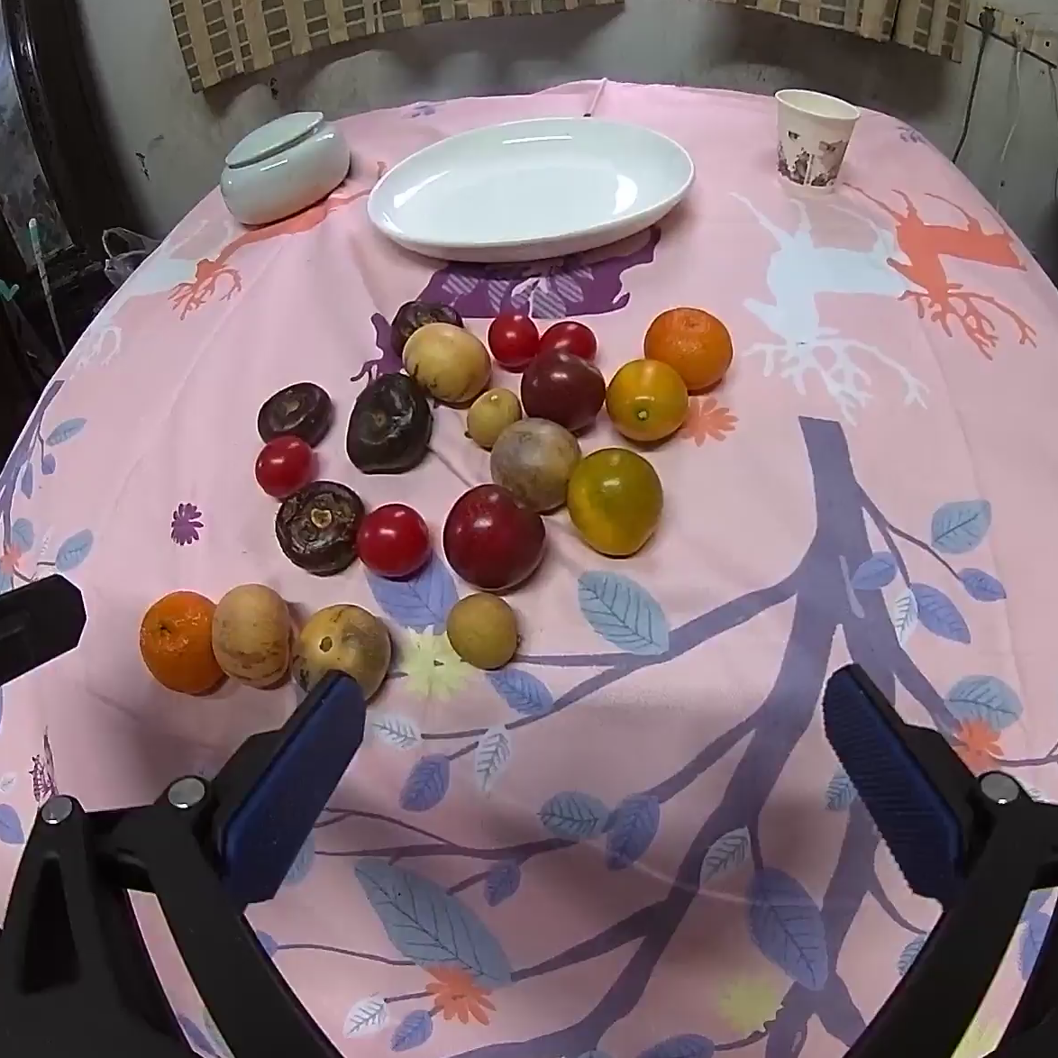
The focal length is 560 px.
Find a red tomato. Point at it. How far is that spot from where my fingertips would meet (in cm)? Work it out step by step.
Where the fingertips would meet: pixel (601, 667), depth ≈ 12.9 cm
Red tomato: pixel (395, 546), depth ≈ 21.8 cm
Ahead = object depth - fingertip depth = 21.8 - 12.9 = 8.9 cm
Right of the fingertips ≈ -8.4 cm
Down from the fingertips ≈ -2.4 cm
Total distance = √(ahead² + right² + down²) = √(8.9² + (-8.4)² + (-2.4)²) = 12.5 cm
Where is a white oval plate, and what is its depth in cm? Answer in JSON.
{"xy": [535, 188], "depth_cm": 40.1}
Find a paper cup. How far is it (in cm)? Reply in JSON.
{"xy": [816, 123], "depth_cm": 33.1}
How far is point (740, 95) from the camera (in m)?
0.524
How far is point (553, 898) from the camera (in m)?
0.162
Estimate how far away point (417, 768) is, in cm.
18.9
